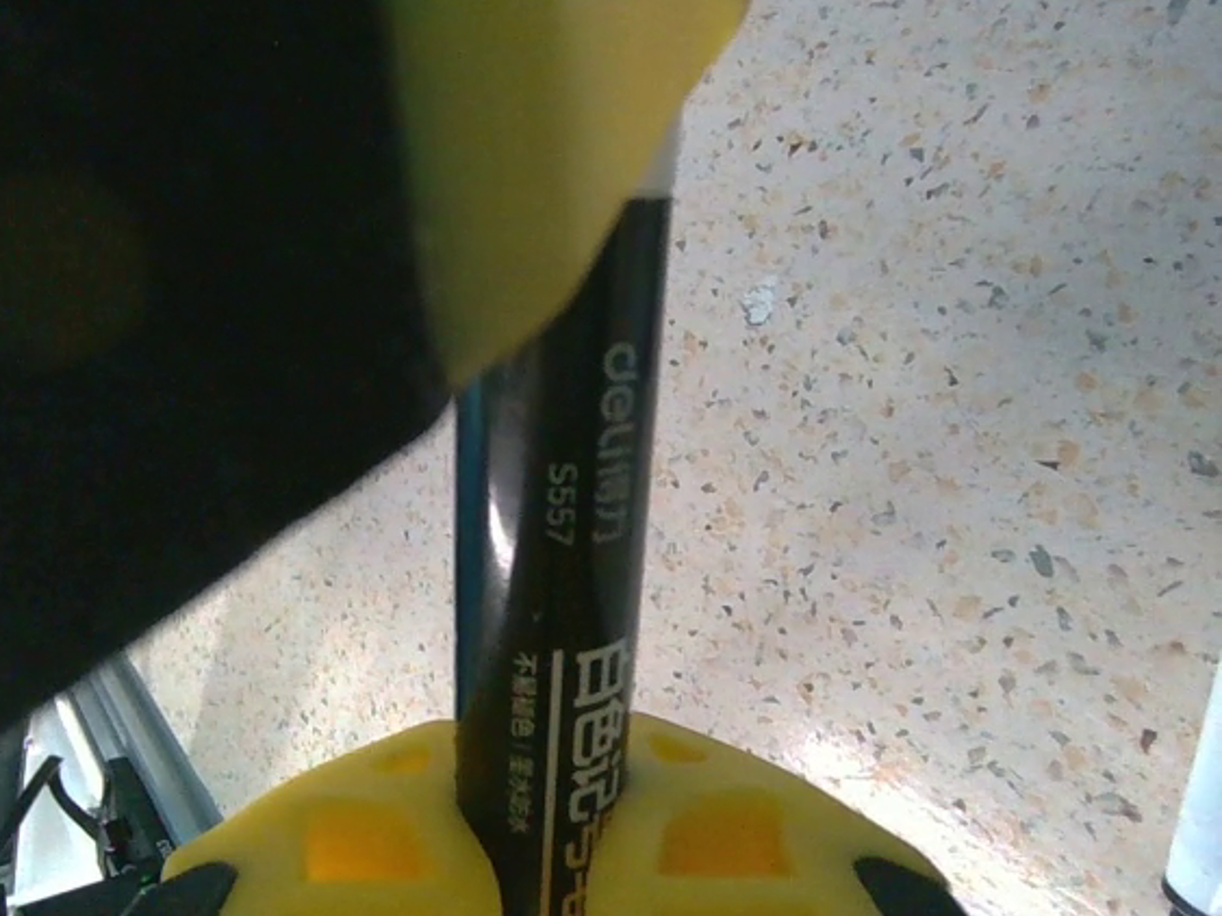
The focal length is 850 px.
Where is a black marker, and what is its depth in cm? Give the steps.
Position in the image: (567, 571)
Edges: (459, 532), (643, 547)
Span in the image = sqrt((643 - 459)^2 + (547 - 532)^2) = 185 px
True span ≈ 1.4 cm
Distance = focal length * true span / span in the image = 850 * 1.4 / 185 = 6.4 cm
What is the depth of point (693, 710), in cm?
19.1
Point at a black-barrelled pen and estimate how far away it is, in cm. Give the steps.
Position in the image: (561, 637)
Edges: (474, 534), (643, 547)
Span in the image = sqrt((643 - 474)^2 + (547 - 534)^2) = 169 px
True span ≈ 1.3 cm
Distance = focal length * true span / span in the image = 850 * 1.3 / 169 = 6.5 cm
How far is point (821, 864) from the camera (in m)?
0.06
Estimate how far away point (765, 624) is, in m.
0.18
